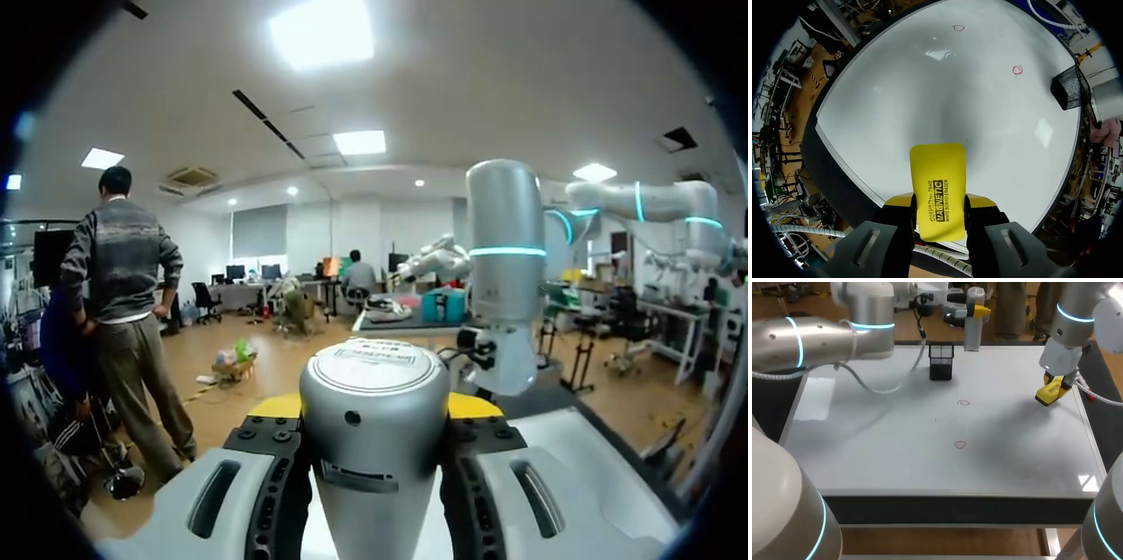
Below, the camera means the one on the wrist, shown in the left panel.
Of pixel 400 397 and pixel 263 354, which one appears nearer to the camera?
pixel 400 397

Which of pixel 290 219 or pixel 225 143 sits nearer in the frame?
pixel 225 143

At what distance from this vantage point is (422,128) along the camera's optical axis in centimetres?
236.1

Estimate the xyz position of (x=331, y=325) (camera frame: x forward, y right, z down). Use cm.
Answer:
(431.5, -86.5, 63.7)

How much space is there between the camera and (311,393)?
0.070 meters

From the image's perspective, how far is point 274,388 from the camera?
2.012 metres

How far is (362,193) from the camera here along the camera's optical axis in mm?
4675

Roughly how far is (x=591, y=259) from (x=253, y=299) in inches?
266.31

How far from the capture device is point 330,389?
6.7 cm

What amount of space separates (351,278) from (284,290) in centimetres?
107.8

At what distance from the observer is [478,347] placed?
270mm

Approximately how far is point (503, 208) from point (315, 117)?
8.474 ft

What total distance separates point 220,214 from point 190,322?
250.0cm

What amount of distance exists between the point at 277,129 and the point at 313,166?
1258mm

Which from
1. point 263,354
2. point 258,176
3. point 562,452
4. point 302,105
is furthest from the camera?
point 258,176

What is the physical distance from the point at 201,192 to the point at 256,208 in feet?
4.552

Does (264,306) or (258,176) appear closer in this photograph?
(258,176)

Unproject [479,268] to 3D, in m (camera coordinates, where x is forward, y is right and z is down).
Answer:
(0.269, 0.115, -0.025)

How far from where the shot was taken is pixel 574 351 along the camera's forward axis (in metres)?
2.350

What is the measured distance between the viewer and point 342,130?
240.7 centimetres

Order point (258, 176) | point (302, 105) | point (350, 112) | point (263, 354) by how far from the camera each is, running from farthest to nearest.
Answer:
point (258, 176)
point (263, 354)
point (350, 112)
point (302, 105)

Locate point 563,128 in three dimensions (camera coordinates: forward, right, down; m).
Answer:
(1.729, 2.051, -1.807)

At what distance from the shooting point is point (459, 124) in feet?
7.251
